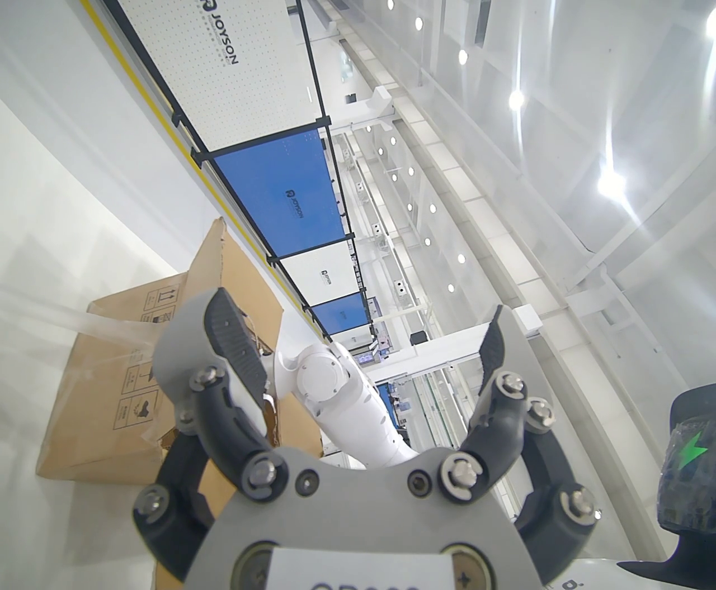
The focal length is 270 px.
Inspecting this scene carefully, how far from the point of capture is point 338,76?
661.6cm

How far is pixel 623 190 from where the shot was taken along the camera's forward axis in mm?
3006

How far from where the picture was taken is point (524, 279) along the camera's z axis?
469.2cm

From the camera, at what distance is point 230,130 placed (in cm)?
206.7

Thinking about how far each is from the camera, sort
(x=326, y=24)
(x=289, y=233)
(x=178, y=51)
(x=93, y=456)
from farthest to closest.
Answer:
(x=326, y=24)
(x=289, y=233)
(x=178, y=51)
(x=93, y=456)

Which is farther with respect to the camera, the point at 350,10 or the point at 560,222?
the point at 350,10

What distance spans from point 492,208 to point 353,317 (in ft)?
11.465

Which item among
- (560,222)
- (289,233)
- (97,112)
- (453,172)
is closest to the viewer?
(97,112)

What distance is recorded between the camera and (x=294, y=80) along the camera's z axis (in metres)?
1.904

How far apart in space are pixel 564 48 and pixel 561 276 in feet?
10.370

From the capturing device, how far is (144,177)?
1.480 metres

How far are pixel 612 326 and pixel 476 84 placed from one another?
4.607 m

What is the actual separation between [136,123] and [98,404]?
201.2 cm

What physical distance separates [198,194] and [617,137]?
4468 millimetres

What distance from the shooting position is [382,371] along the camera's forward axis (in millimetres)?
5156

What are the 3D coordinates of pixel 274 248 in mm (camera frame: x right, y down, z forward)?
(-1054, -559, 3202)

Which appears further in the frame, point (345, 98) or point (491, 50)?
point (345, 98)

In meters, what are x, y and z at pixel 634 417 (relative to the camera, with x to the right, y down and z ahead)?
(3.854, 1.743, 3.480)

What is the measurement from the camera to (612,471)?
361.6cm

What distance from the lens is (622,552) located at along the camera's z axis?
3.334 m

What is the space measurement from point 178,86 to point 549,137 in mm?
4550

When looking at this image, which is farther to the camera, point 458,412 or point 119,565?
point 458,412

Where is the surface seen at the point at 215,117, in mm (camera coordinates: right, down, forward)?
(-1129, -1361, 1961)
